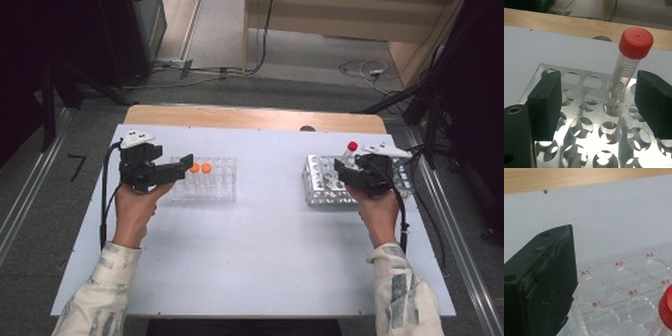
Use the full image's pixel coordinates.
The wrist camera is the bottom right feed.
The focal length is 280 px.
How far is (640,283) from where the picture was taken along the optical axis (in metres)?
0.185

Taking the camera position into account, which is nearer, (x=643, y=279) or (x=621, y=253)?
(x=643, y=279)

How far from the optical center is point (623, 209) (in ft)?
1.072

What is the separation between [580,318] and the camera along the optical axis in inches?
6.70

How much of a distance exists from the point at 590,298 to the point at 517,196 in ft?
0.643

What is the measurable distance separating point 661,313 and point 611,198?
23.8cm

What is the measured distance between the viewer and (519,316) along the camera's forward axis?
0.071m

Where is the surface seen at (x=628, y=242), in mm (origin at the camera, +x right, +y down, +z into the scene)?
(44, -10, 297)

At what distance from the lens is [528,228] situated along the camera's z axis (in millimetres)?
306

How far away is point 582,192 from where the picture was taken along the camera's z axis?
0.342 m

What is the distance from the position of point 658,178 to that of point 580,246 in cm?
15.5

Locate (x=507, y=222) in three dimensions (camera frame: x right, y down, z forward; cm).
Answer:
(-8.0, -3.1, 31.0)

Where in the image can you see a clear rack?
(637, 281)

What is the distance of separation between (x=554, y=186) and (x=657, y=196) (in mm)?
135

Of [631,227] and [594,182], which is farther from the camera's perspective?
[594,182]

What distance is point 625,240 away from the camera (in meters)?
0.298

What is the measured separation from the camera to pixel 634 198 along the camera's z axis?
34.0 centimetres
